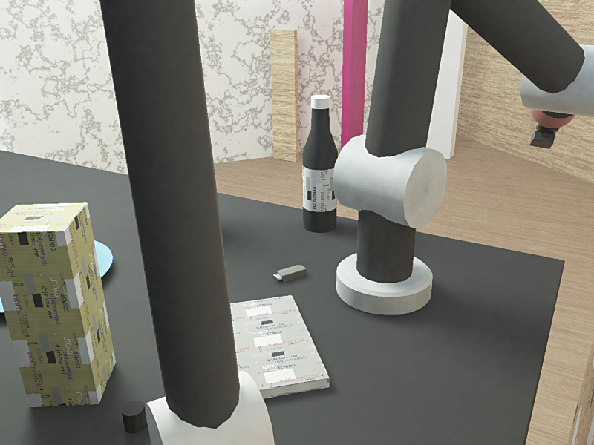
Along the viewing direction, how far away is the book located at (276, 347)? 624 mm
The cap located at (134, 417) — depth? 514 mm
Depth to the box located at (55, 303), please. 509 mm
